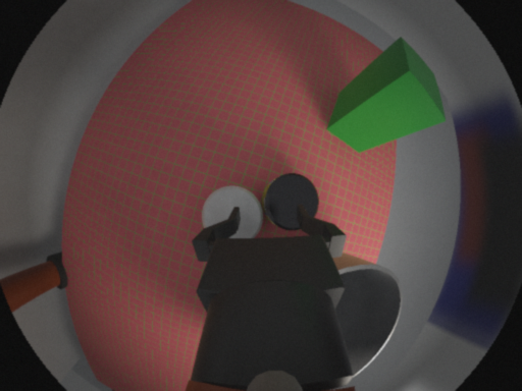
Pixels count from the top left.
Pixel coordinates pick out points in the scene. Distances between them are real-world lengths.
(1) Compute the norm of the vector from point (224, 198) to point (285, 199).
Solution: 8.5 centimetres.
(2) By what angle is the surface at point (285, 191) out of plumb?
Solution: 90°.
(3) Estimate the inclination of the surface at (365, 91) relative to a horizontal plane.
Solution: 90°.
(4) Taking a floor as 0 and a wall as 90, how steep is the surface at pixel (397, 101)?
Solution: 90°.
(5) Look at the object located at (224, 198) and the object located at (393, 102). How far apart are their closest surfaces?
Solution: 19.0 centimetres.
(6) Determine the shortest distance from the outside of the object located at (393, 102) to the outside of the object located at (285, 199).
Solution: 11.8 centimetres.
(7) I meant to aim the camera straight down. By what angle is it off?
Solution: 10°.
